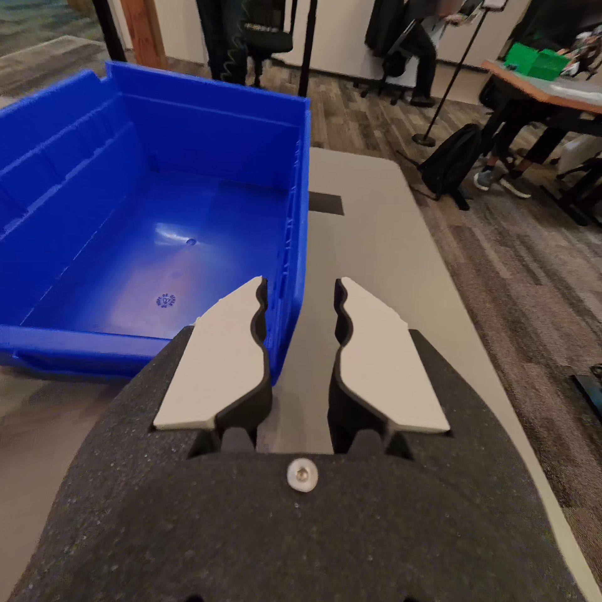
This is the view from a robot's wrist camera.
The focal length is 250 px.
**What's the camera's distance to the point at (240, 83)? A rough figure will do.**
That's 73 in.

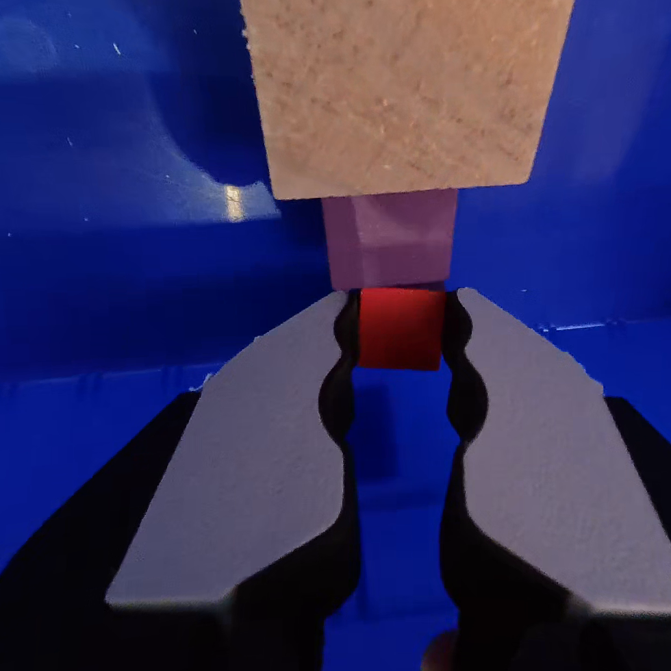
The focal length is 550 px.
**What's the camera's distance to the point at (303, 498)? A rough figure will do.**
That's 3 in.

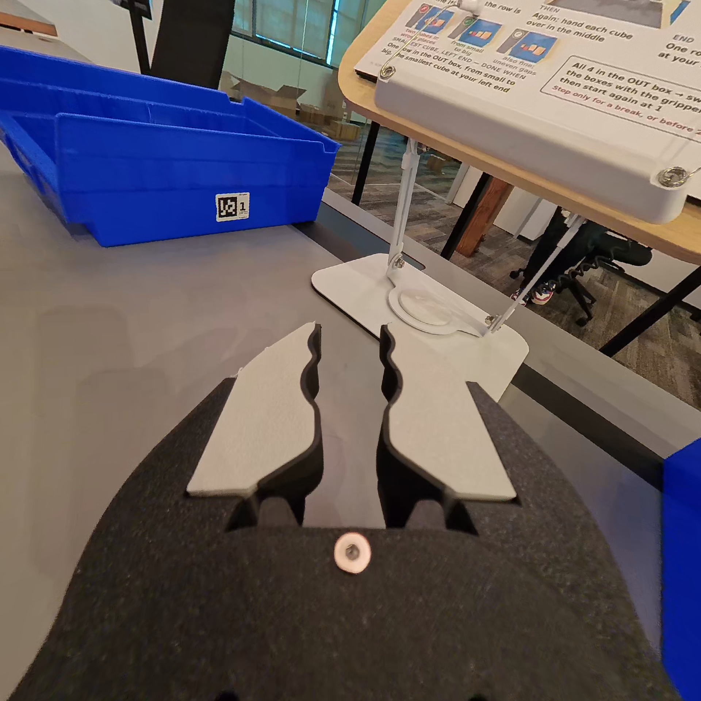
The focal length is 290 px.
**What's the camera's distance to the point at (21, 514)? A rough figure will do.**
That's 5 in.

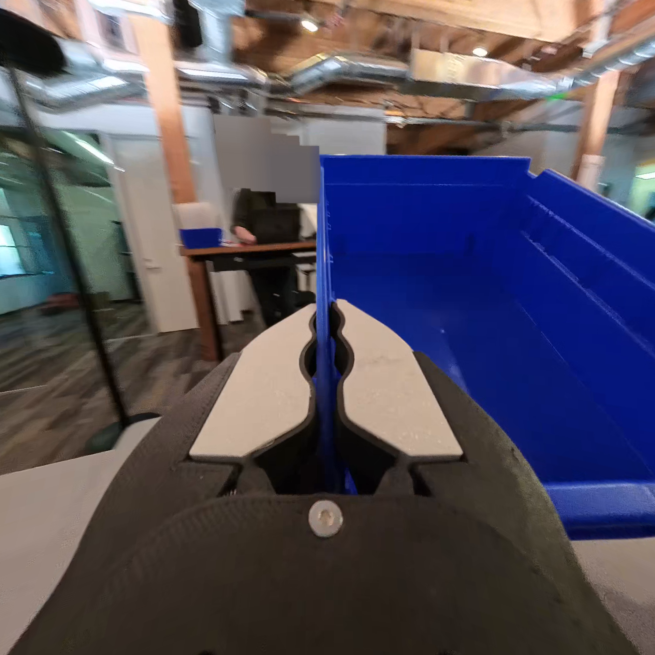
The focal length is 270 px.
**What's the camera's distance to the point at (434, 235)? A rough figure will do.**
That's 12 in.

